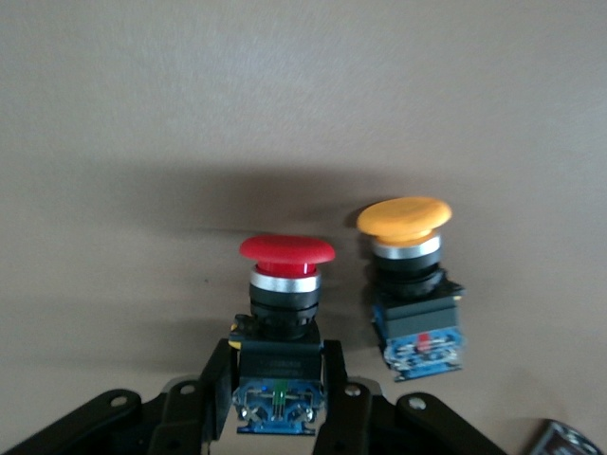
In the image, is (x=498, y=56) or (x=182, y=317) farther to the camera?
(x=182, y=317)

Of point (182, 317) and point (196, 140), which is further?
point (182, 317)

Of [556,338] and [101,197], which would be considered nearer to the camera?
[101,197]

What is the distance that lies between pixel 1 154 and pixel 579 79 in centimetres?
26.2

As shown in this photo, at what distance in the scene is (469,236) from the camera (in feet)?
0.60

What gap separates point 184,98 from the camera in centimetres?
15.9

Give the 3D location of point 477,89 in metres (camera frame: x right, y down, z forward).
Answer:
(0.078, -0.063, 0.165)

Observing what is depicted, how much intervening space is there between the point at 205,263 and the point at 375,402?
101 mm

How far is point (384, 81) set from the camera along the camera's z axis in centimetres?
16.2

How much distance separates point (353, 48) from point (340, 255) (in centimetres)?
9.4

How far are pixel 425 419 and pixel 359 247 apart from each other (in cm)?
9.1

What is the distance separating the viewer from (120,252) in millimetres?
174

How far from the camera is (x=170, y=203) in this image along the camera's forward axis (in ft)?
0.56

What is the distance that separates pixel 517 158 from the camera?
6.84 inches

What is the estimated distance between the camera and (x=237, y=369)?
0.15 m

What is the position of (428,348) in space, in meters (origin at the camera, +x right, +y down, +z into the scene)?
(0.055, 0.054, 0.165)

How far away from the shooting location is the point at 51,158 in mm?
162

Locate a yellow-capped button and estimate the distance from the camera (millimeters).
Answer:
[410,285], 158 millimeters
